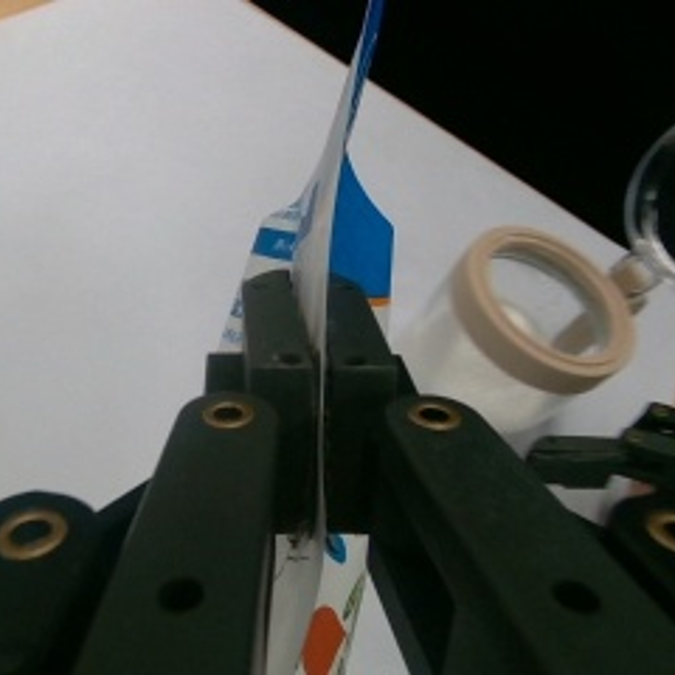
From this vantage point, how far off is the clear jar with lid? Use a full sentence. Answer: Relative to the camera, the clear jar with lid sits at a depth of 276 mm.
